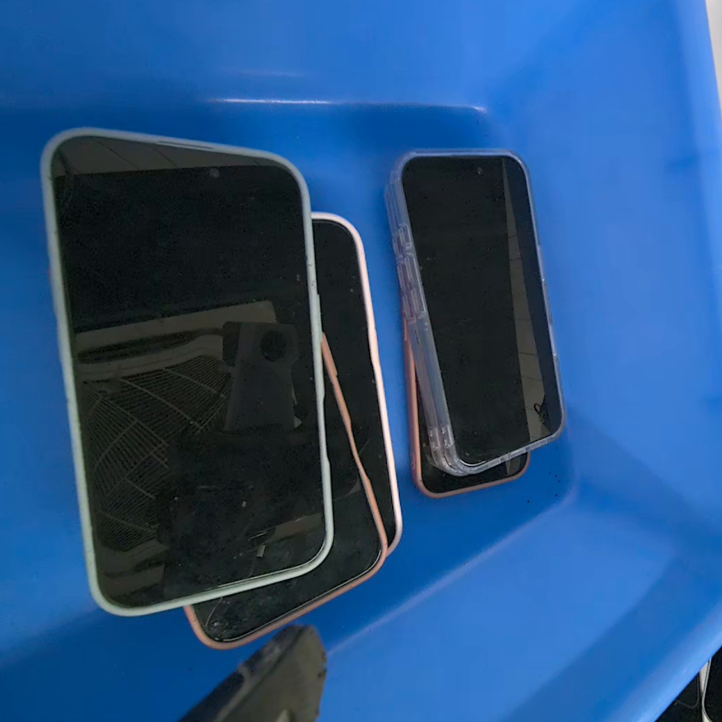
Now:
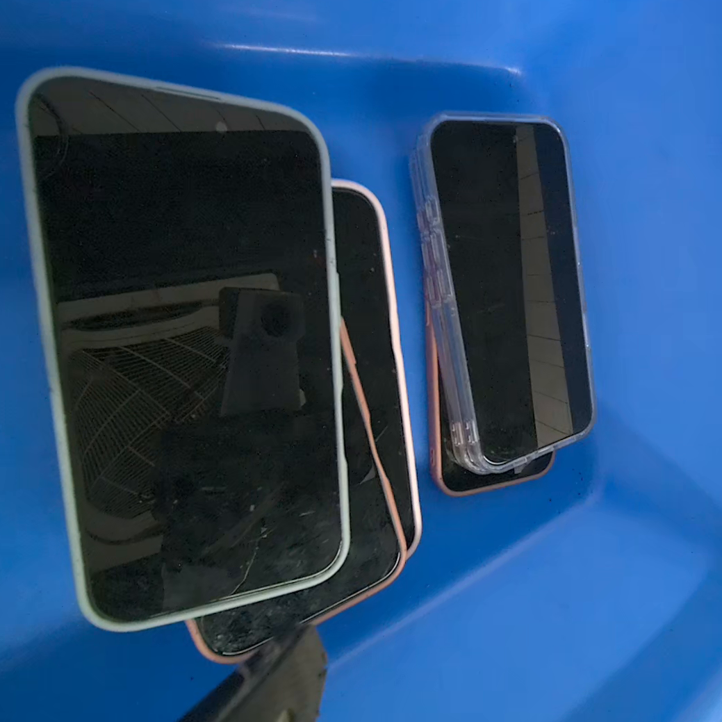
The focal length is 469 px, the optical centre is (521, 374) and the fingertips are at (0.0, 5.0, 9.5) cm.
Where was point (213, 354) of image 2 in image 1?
[216, 382]
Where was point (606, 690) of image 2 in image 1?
[576, 666]
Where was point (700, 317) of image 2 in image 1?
[653, 325]
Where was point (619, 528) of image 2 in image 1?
[593, 525]
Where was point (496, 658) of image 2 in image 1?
[475, 644]
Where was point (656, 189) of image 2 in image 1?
[608, 211]
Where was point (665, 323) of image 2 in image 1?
[624, 332]
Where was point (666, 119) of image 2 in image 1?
[612, 150]
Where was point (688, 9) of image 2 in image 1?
[623, 55]
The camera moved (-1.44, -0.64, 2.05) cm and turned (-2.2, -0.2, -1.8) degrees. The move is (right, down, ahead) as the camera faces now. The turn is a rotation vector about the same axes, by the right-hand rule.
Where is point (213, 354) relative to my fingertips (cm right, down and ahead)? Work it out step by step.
In image 1: (216, 382)
Lens distortion: small, but non-square pixels can throw off triangulation
Estimated depth ≈ 15.2 cm
Right of the camera = (x - centre x) · depth / focal length = (213 - 521) · 15.2 / 469 = -10.0 cm
Down from the camera = (y - centre y) · depth / focal length = (354 - 374) · 15.2 / 469 = -0.6 cm
Offset = (right, down, depth) - fingertips = (-10.0, -0.6, 15.2) - (0.0, 5.0, 9.5) = (-10.0, -5.6, 5.7) cm
Between the fingers? no
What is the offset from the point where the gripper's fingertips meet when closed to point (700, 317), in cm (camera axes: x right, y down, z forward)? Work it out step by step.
In image 1: (653, 325)
Lens distortion: small
With the camera's turn undone = (653, 325) rotated by (2.2, 0.2, 1.8) degrees = (657, 311)
Parallax in x = 657 - 700 = -43 px
Pixels from centre = 657 - 521 = 136 px
Depth = (focal length · move right - pixels from centre · move ahead) / parallax = (469 · (-1.44) - 136 · 2.05) / (-43) = (-675.36 - 278.8) / (-43) = -954.16 / (-43) = 22.2 cm
Right of the camera ≈ 8.4 cm
Down from the camera ≈ -2.5 cm
Offset = (right, down, depth) - fingertips = (8.4, -2.5, 22.2) - (0.0, 5.0, 9.5) = (8.4, -7.5, 12.7) cm
Between the fingers? no
